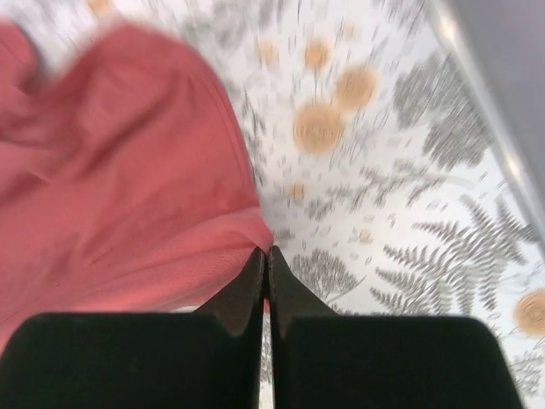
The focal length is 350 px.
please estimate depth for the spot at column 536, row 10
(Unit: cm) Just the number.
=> 21.2
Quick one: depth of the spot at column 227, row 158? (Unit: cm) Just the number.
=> 27.1
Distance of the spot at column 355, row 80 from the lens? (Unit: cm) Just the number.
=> 26.5
